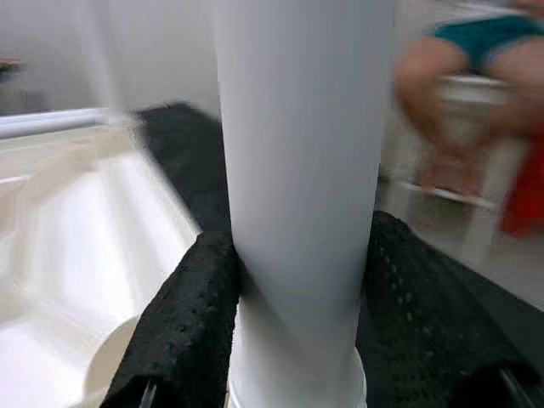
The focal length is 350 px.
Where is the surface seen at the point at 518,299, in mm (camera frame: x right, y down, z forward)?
(158, 62, 225)

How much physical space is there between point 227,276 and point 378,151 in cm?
4.3

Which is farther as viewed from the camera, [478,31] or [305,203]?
[478,31]

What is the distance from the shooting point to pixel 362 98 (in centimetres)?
6.5

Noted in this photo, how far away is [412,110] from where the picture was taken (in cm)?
91.1

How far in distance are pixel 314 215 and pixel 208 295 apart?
2.6cm

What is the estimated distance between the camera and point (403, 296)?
6.7 cm

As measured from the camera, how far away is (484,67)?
884 millimetres

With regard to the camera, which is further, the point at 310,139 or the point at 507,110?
the point at 507,110

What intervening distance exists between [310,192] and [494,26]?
41.52 inches

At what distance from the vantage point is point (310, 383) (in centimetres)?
9.4

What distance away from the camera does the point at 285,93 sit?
63mm

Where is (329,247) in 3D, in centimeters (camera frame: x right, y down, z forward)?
(1.1, 0.9, 7.5)

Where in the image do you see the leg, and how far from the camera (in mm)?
(302, 170), 68 mm

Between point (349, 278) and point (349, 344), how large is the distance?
0.085 ft

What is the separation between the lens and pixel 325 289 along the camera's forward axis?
0.263 ft

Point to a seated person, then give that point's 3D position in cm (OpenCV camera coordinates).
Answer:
(476, 51), at (50.9, -38.9, 87.6)

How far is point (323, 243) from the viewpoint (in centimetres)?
7.4

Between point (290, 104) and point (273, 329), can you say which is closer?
point (290, 104)
